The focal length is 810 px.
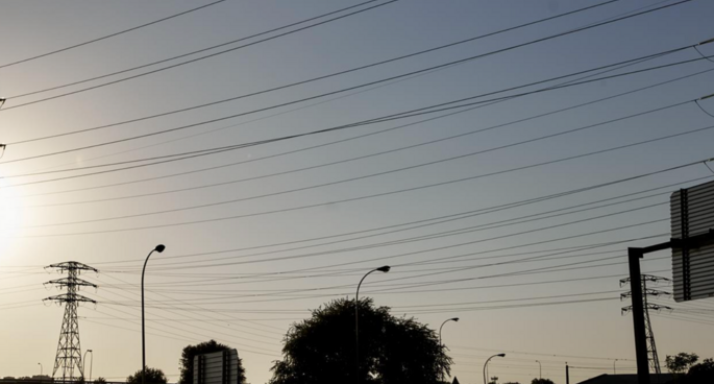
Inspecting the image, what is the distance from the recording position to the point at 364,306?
232 feet

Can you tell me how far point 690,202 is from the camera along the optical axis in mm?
20759

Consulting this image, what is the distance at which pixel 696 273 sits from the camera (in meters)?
20.4

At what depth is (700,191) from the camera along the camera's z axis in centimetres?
2061

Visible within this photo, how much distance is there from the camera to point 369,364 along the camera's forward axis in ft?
224

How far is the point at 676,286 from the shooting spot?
68.7 feet

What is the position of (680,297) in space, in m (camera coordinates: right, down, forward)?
(8.17, 2.68, 20.62)

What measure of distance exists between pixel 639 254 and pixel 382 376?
4913 centimetres

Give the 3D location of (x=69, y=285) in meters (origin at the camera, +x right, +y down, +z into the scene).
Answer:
(-25.00, 8.11, 69.88)

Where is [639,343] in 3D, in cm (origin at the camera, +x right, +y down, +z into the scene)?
(692, 372, 1995)

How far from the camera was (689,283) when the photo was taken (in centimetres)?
2062

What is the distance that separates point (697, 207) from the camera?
2051cm

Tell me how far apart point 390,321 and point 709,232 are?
170ft

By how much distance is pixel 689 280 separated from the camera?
20.6 metres
